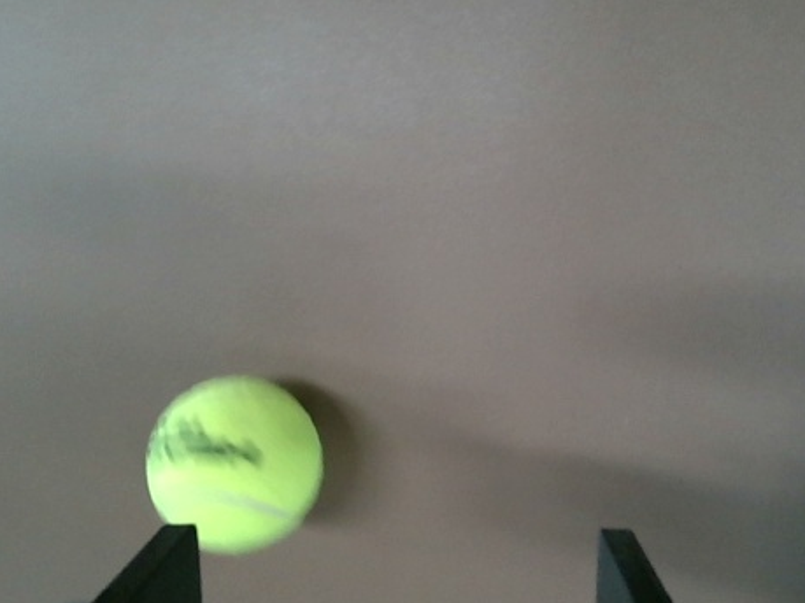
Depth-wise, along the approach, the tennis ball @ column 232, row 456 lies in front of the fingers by 3.1 in.
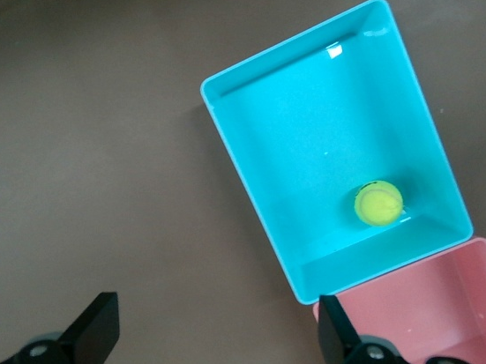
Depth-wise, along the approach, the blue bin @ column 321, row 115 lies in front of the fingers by 14.3 in.
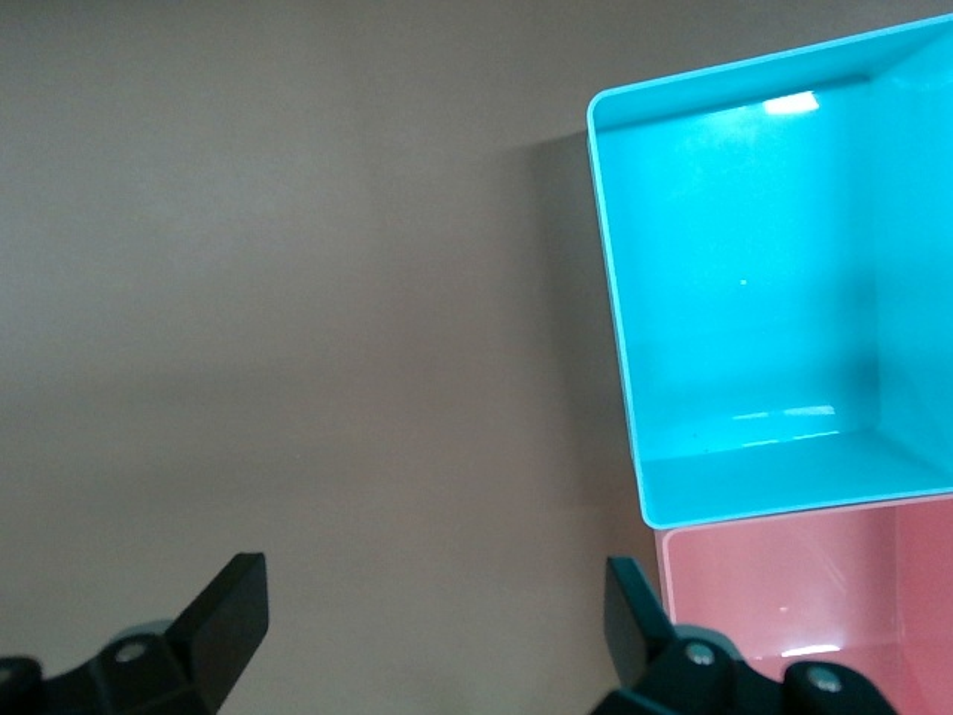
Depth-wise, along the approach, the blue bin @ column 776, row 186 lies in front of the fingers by 12.9 in.
